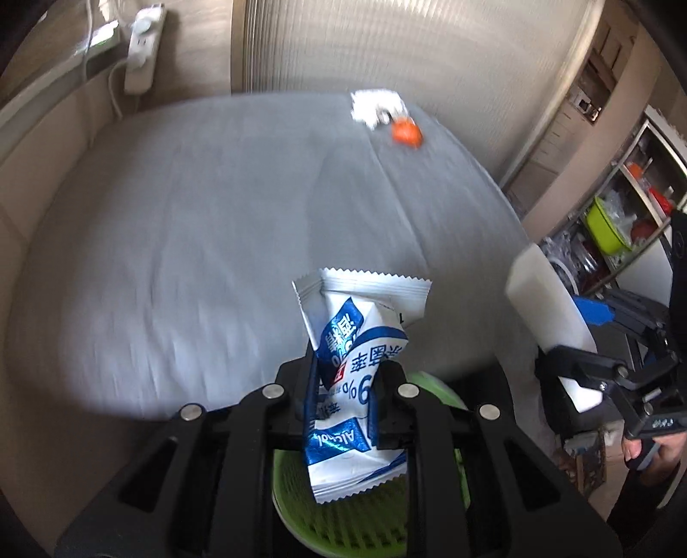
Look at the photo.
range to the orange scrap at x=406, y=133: 11 inches
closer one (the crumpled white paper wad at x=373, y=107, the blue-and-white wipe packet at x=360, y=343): the blue-and-white wipe packet
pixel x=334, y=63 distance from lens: 14 inches
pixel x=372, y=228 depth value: 8 inches
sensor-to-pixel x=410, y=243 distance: 8 inches
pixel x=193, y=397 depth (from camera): 5 inches
